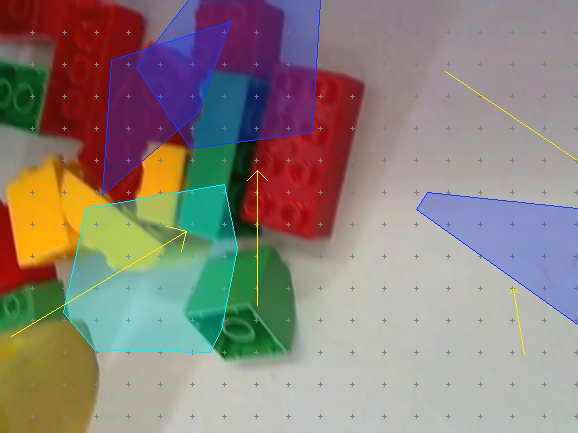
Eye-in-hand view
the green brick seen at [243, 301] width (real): 43mm
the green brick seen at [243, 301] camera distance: 234mm
